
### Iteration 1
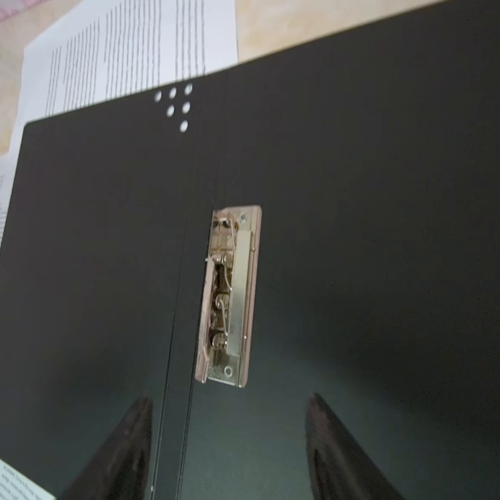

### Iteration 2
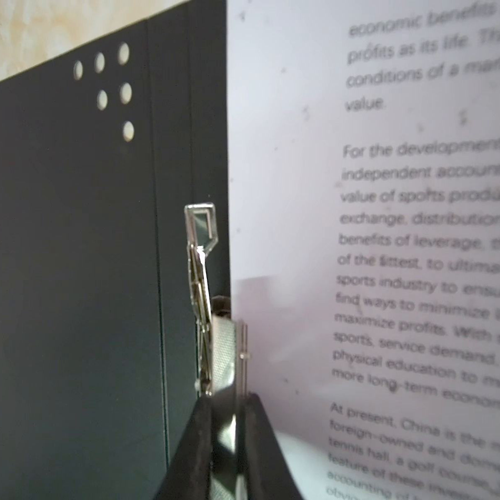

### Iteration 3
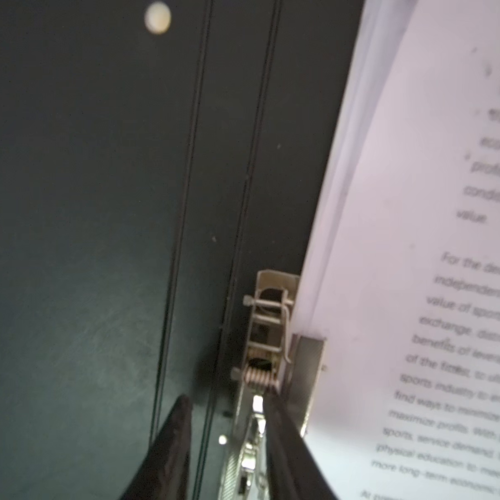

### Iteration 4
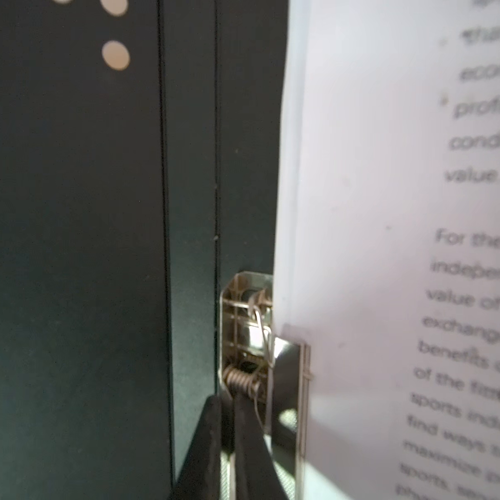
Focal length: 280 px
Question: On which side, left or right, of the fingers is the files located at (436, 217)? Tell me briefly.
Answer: Right, judging by the image.

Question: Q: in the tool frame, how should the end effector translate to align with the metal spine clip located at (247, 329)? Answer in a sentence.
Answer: Move the gripper 0.8 centimetres to the right and 2.4 centimetres up.

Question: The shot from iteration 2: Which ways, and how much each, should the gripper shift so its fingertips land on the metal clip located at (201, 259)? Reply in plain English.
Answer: To get to the metal clip located at (201, 259): 0.7 centimetres to the left, 4.1 centimetres up and 2.4 centimetres forward.

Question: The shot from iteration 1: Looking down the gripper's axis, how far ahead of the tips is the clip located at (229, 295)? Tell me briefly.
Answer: 7.9 centimetres.

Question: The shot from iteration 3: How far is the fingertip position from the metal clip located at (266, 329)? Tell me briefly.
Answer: It's 2.9 centimetres.

